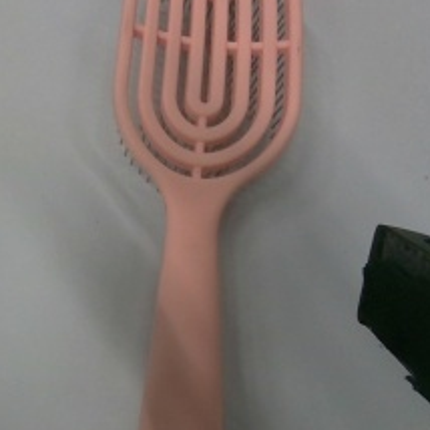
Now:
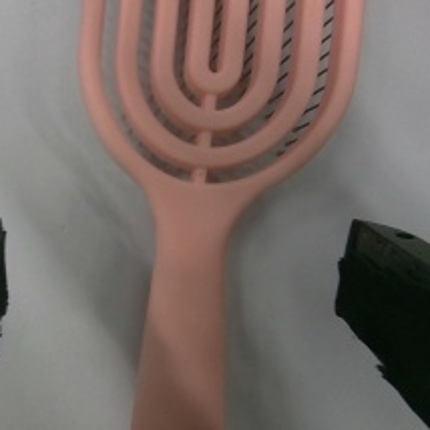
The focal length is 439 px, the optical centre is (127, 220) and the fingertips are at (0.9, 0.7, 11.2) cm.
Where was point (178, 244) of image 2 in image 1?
[183, 225]
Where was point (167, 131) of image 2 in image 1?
[173, 141]
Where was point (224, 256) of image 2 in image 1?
[218, 237]
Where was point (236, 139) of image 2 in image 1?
[221, 147]
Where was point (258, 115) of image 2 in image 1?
[236, 130]
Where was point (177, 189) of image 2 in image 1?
[181, 182]
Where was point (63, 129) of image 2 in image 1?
[98, 152]
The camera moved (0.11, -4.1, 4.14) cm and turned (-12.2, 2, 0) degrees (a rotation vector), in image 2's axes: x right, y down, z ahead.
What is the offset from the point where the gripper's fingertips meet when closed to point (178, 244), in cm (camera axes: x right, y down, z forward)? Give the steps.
Match in image 1: (183, 225)
Lens distortion: small
With the camera's turn undone = (183, 225) rotated by (12.2, -2, 0) degrees = (168, 130)
Parallax in y = 130 - 244 = -114 px
Pixels from centre = 130 - 220 = -90 px
Depth = (focal length · move down - pixels from centre · move ahead) / parallax = (439 · (-4.1) - (-90) · 4.14) / (-114) = (-1799.9 - (-372.6)) / (-114) = -1427.3 / (-114) = 12.5 cm
Right of the camera = (x - centre x) · depth / focal length = (178 - 127) · 12.5 / 439 = 1.5 cm
Down from the camera = (y - centre y) · depth / focal length = (244 - 220) · 12.5 / 439 = 0.7 cm
From the fingertips = (right, down, depth) - fingertips = (1.5, 0.7, 12.5) - (0.9, 0.7, 11.2) = (0.6, 0.0, 1.3) cm
Is that point where the fingertips would close? maybe
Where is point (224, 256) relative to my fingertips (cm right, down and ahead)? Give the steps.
Match in image 1: (218, 237)
Lens distortion: small
With the camera's turn undone = (218, 237) rotated by (12.2, -2, 0) degrees = (203, 143)
Parallax in y = 143 - 256 = -113 px
Pixels from centre = 143 - 220 = -77 px
Depth = (focal length · move down - pixels from centre · move ahead) / parallax = (439 · (-4.1) - (-77) · 4.14) / (-113) = (-1799.9 - (-318.78)) / (-113) = -1481.12 / (-113) = 13.1 cm
Right of the camera = (x - centre x) · depth / focal length = (224 - 127) · 13.1 / 439 = 2.9 cm
Down from the camera = (y - centre y) · depth / focal length = (256 - 220) · 13.1 / 439 = 1.1 cm
From the fingertips = (right, down, depth) - fingertips = (2.9, 1.1, 13.1) - (0.9, 0.7, 11.2) = (2.0, 0.4, 1.9) cm
Is that point where the fingertips would close? no
